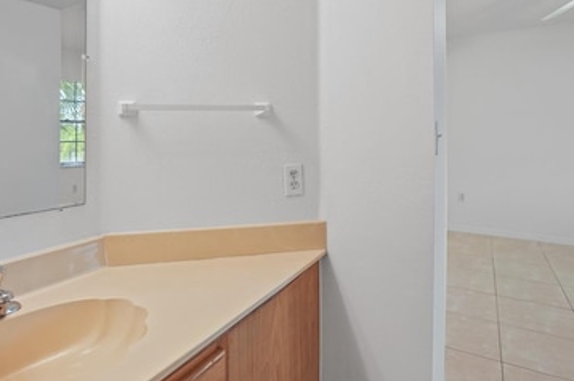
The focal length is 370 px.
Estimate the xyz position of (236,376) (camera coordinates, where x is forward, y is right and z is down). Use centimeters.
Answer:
(99, -13, 45)

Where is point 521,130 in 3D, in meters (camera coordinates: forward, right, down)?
(4.31, 2.61, -0.72)

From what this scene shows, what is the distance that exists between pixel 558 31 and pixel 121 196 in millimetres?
4681

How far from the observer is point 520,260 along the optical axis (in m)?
3.81

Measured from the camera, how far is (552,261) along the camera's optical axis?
3770 mm

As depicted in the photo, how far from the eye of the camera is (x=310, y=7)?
1.36 m

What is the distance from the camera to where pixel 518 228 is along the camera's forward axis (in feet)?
14.7

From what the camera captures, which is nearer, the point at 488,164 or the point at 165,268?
the point at 165,268

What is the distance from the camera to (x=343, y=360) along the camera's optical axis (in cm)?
151

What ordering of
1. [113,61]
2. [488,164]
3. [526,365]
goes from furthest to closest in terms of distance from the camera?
[488,164], [526,365], [113,61]

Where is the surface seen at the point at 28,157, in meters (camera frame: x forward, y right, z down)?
(1.02, -0.75, -0.10)

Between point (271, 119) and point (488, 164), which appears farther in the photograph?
point (488, 164)

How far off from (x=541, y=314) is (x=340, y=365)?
75.4 inches

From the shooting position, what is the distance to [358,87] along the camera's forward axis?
134 cm

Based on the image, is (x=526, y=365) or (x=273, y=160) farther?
(x=526, y=365)

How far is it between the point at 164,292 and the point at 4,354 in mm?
375

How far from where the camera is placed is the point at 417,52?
123 cm

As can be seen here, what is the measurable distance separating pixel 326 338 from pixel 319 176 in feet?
2.00

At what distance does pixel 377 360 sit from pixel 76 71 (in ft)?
4.67

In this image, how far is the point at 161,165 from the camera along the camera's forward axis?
129 centimetres

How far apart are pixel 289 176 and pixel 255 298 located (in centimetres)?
52

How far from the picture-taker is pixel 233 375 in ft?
3.21

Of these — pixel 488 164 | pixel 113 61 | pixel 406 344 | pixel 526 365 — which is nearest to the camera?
pixel 113 61
